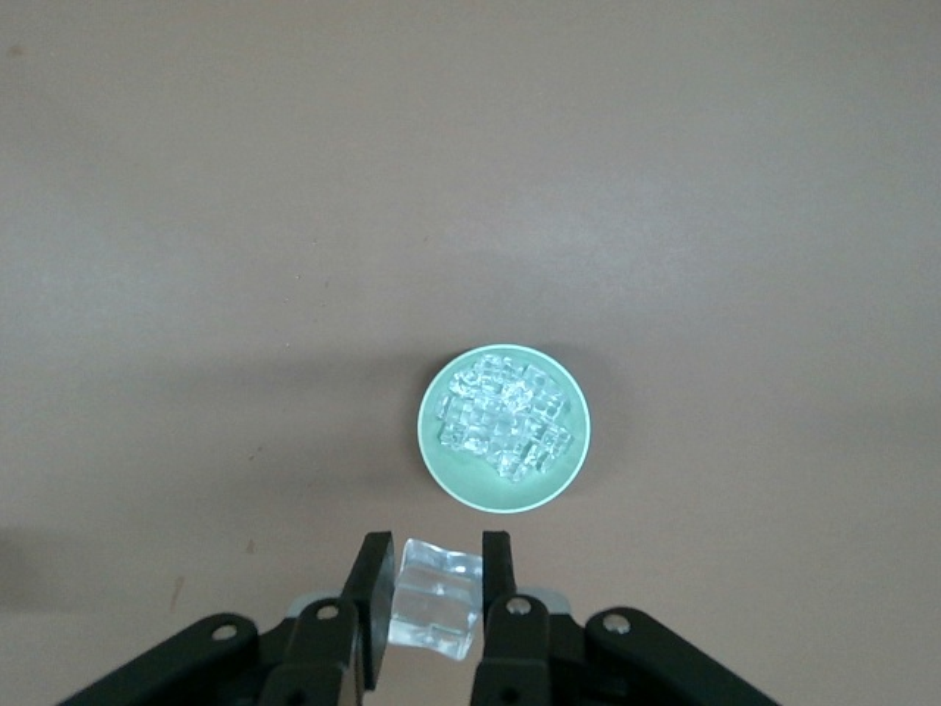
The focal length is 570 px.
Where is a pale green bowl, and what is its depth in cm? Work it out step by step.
Location: (468, 478)
Endpoints: (418, 428), (590, 428)
Apparent size = 590 - 418 = 172 px
Physical size ≈ 13.7 cm
Distance from the camera = focal length · physical size / apparent size = 570 · 13.7 / 172 = 45.4 cm
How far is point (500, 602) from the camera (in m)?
0.12
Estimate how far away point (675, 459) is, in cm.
49.5
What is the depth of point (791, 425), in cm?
48.7
